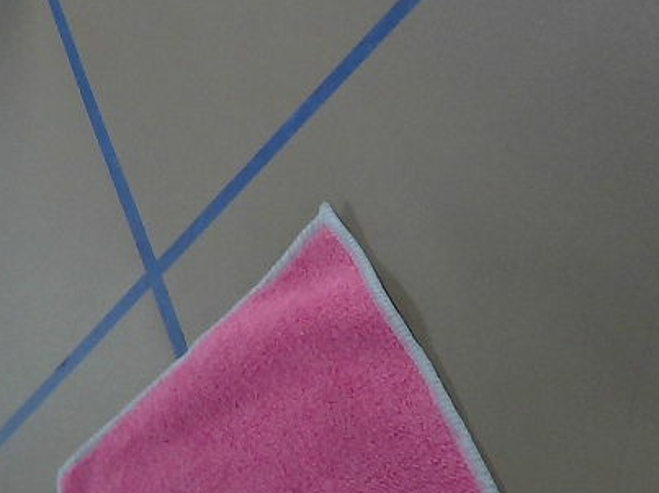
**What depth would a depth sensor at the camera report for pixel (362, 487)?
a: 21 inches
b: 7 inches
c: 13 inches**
c

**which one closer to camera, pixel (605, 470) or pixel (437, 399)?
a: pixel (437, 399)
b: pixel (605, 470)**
b

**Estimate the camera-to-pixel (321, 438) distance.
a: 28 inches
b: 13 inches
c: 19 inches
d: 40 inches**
b

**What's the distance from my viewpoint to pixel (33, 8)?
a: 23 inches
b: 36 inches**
a

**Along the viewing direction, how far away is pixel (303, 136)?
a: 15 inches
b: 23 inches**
a

